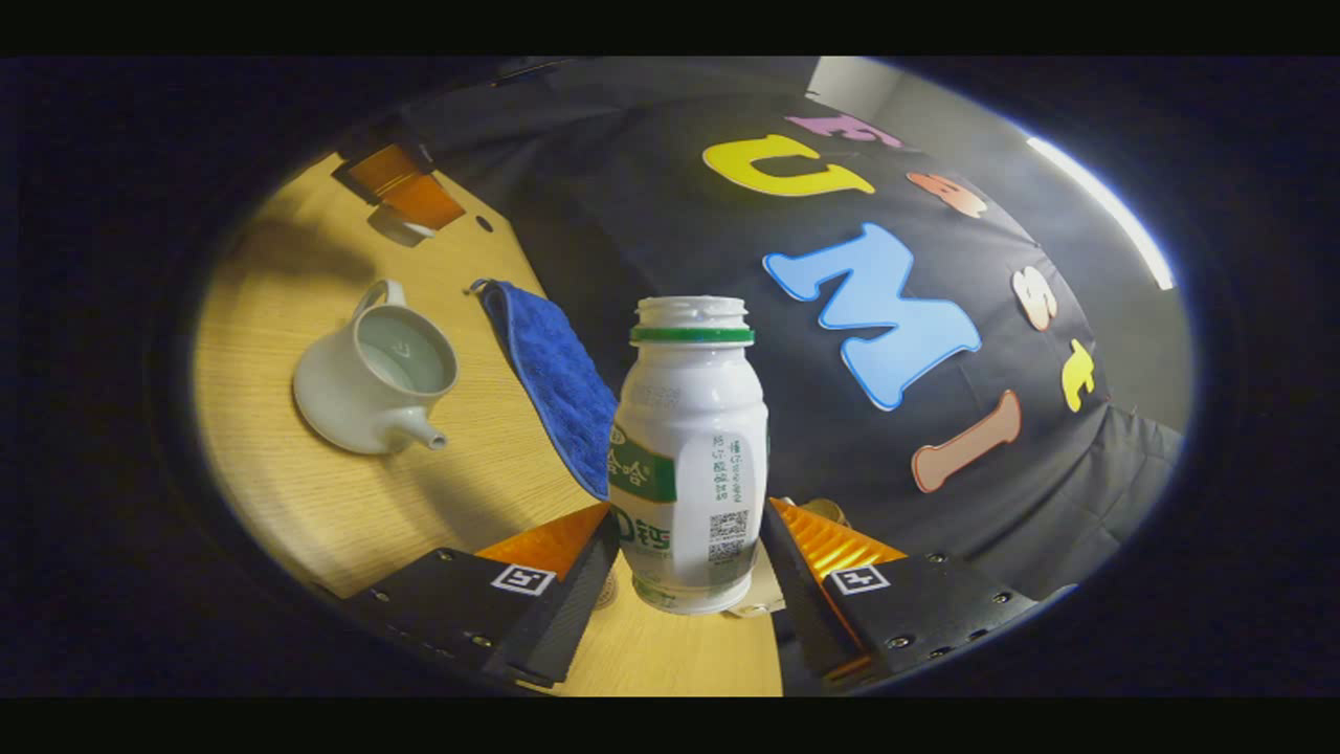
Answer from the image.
### How far back from the lens is the bottle (centimeters)?
9.5 centimeters.

### To grasp the bottle, what opening width is needed (centimeters)?
5.5 centimeters.

